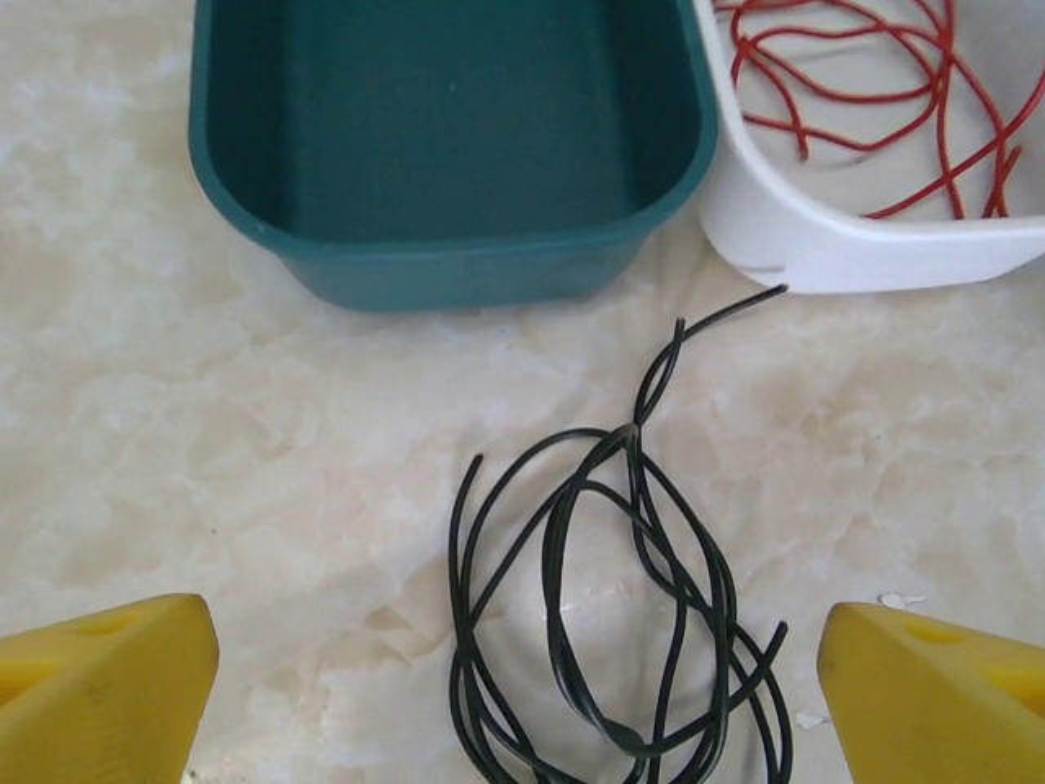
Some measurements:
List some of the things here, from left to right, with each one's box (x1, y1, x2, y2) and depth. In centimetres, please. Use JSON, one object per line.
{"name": "teal plastic container", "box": [189, 0, 717, 310], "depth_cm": 26.7}
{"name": "black wire", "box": [449, 286, 794, 784], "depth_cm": 23.2}
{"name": "white plastic container", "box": [694, 0, 1045, 294], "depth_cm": 20.5}
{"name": "red wire", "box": [715, 0, 1045, 219], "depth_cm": 29.7}

